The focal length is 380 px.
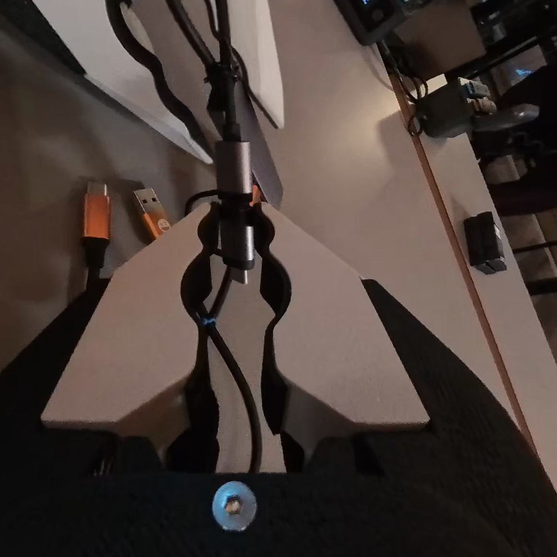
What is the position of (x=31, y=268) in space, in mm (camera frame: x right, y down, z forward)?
(-96, -4, 139)

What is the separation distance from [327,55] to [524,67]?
3.92m

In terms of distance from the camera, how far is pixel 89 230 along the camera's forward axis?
0.15m

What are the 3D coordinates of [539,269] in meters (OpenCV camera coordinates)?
(1.974, -0.101, 3.184)

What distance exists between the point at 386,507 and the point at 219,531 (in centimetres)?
2.2

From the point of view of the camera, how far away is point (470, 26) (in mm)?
453

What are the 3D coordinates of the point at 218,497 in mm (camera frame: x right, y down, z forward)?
(-8, 29, 54)

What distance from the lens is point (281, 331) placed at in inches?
3.27

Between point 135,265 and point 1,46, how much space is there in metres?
0.13

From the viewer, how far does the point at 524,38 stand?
1571 millimetres

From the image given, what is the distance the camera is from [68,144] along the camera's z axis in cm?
15.7

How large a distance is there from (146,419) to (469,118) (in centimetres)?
44.4

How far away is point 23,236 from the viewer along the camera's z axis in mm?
139

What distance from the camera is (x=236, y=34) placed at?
129 mm

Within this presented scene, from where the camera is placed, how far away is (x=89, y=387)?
6.9 cm

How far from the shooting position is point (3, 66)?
0.467 ft
